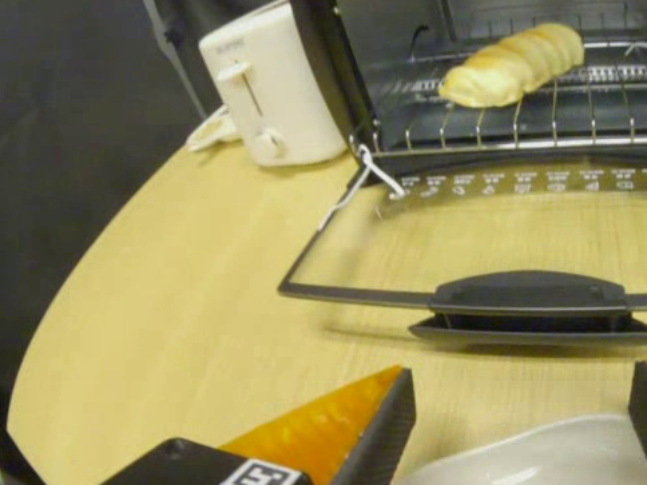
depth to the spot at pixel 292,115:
35 cm.
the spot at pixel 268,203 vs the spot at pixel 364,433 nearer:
The spot at pixel 364,433.
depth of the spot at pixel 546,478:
12 cm.
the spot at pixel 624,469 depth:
11 cm.
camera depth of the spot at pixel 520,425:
15 cm.
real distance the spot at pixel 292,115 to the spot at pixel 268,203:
9 cm.
